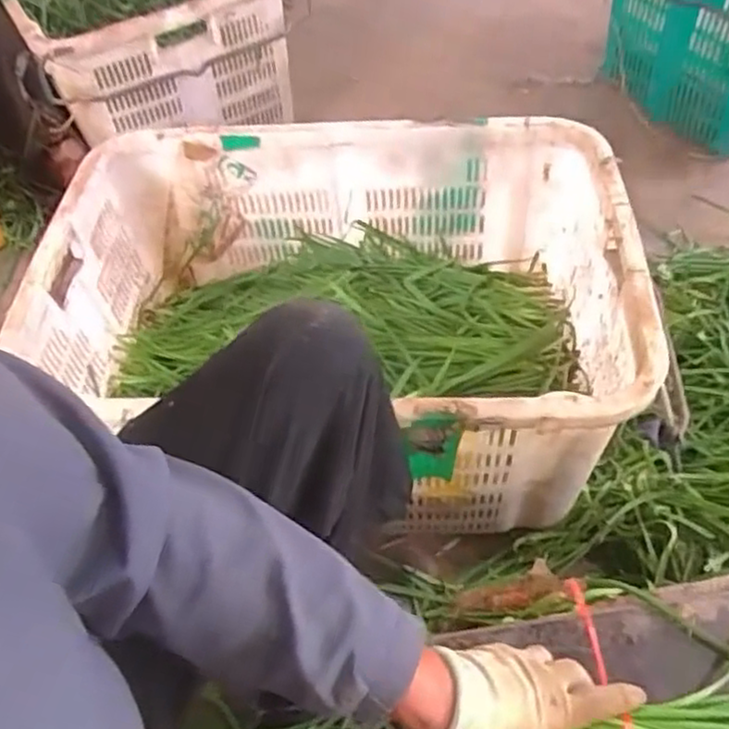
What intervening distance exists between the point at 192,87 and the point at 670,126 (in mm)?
978

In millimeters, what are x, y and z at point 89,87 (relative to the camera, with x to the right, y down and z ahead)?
(-452, -456, 1155)

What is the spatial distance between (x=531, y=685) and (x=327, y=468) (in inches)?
8.19

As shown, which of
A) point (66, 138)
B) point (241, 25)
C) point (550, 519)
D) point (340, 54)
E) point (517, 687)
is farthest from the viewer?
point (340, 54)

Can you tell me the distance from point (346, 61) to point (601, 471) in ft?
3.642

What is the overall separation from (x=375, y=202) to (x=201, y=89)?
48.1cm

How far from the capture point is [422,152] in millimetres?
949

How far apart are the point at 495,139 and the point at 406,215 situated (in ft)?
0.597

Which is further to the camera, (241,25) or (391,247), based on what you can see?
(241,25)

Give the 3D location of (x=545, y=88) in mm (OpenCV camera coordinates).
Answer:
(420, -641, 1615)

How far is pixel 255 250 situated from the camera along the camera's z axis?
1088mm

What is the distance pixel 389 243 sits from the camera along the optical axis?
1.066 m

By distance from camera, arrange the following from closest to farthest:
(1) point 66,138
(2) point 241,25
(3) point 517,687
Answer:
1. (3) point 517,687
2. (2) point 241,25
3. (1) point 66,138

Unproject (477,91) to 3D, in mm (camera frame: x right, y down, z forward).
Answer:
(264, -637, 1623)

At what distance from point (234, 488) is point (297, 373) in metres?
0.092

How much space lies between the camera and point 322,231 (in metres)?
1.057

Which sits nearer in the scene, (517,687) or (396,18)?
(517,687)

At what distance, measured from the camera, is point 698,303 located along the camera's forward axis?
114.6 centimetres

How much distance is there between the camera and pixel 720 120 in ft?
4.542

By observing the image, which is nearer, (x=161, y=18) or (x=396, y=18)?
(x=161, y=18)

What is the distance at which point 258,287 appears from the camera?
109.0 cm

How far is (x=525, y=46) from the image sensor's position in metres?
1.702

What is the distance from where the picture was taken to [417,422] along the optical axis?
25.51 inches
